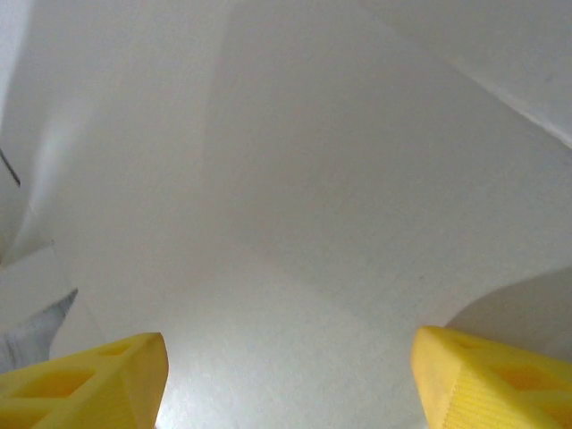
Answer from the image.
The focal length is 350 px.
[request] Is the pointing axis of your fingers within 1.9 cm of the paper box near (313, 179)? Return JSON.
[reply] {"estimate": false}
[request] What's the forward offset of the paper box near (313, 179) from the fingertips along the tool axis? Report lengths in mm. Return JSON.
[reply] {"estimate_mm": 36}
